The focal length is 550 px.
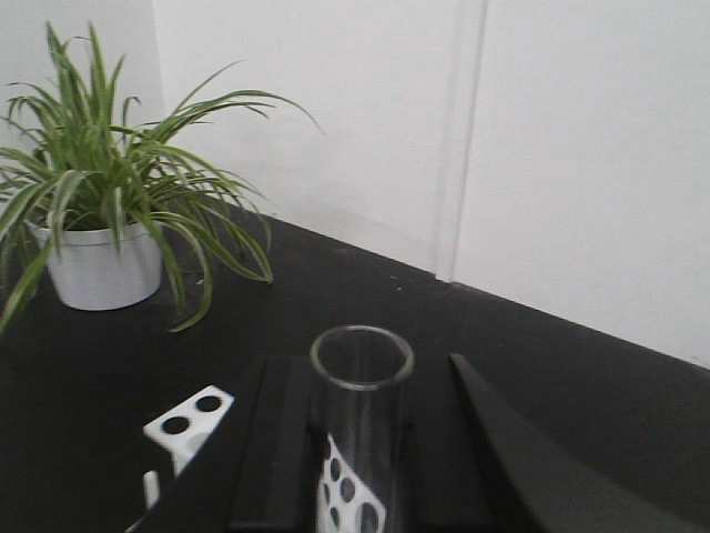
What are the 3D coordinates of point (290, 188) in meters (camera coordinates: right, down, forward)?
(-0.133, -0.123, 1.094)

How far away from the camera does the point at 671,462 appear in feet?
1.888

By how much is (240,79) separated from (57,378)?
664mm

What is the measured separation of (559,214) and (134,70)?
0.917m

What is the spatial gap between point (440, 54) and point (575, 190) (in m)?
0.278

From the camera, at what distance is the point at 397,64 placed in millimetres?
863

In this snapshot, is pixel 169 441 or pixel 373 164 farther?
pixel 373 164

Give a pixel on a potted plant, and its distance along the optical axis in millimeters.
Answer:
(99, 223), 728 millimeters

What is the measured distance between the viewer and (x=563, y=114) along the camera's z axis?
29.09 inches

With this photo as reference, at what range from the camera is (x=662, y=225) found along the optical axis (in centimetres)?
70.9

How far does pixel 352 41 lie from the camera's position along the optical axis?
0.900m

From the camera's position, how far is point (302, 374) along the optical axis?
111 mm

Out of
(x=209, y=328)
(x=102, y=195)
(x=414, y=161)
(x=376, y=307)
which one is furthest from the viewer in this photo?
(x=414, y=161)

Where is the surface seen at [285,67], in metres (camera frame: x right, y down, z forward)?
(-0.129, -0.334, 1.001)

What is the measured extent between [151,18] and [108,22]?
0.335 ft

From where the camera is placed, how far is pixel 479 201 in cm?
85.2

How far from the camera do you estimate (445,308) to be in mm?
841

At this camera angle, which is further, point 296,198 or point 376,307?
point 296,198
